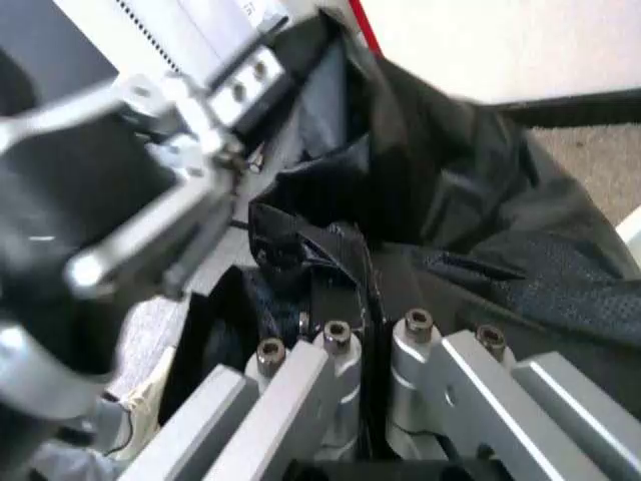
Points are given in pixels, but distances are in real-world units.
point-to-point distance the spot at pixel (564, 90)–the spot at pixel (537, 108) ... 1.8 in
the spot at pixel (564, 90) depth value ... 21.4 in
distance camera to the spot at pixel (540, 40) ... 20.0 in
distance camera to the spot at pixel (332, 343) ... 3.4 in
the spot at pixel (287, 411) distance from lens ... 2.6 in
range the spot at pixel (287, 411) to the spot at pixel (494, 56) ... 25.8 in
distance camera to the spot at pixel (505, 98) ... 24.2 in
